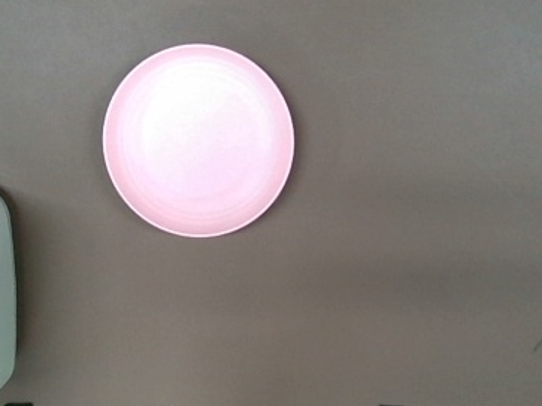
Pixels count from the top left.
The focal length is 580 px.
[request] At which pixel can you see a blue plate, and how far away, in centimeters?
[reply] I'd need a view that shows the blue plate, and this one doesn't.
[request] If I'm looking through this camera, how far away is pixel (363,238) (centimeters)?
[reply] Close to 64.8 cm.
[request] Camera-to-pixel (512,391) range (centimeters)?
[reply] Roughly 68.8 cm from the viewpoint.
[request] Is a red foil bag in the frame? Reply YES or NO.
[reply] NO
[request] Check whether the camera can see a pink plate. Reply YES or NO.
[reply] YES
